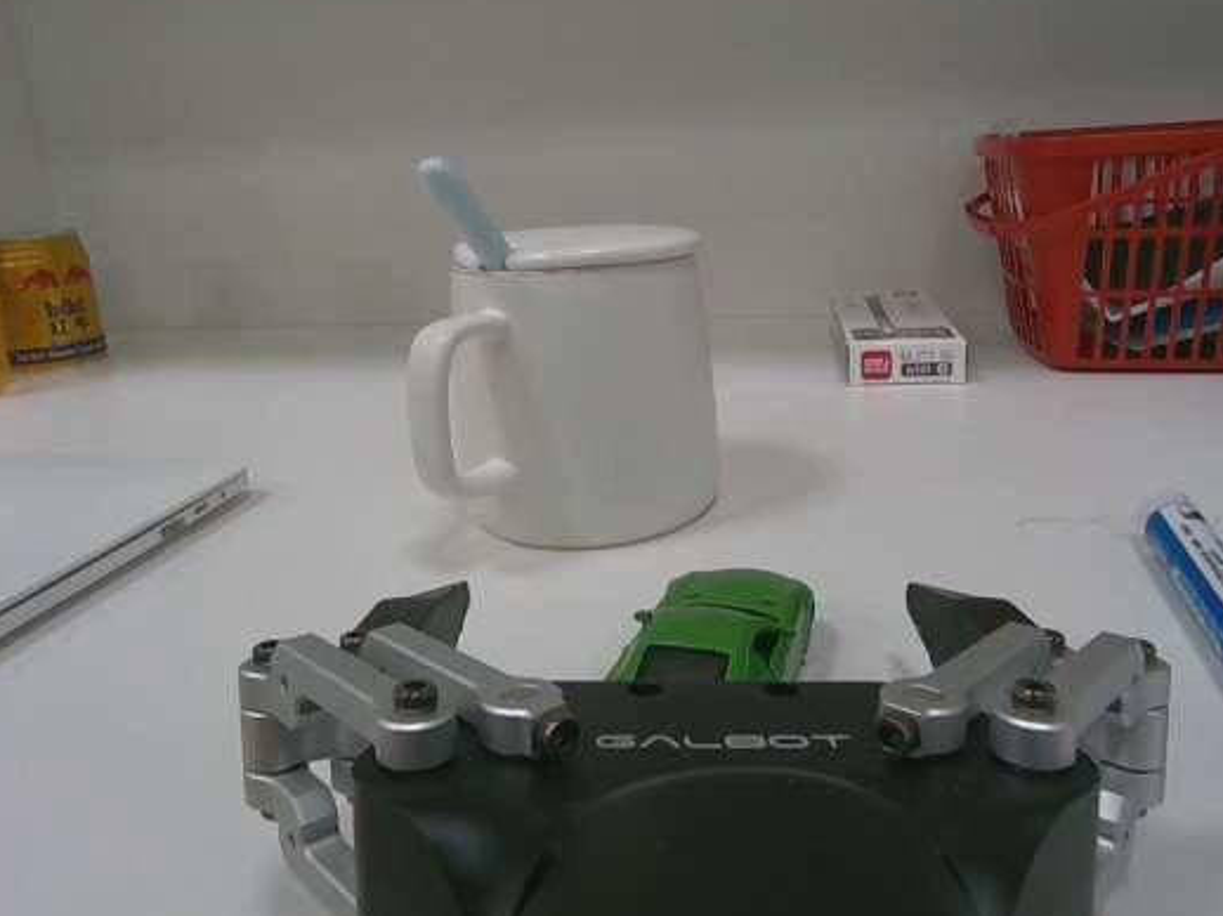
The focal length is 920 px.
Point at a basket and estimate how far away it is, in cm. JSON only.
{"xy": [1146, 239], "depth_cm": 43.0}
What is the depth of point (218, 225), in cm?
69.7
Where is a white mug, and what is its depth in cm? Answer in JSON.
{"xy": [570, 381], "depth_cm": 27.9}
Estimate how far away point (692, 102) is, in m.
0.599
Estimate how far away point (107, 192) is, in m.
0.713
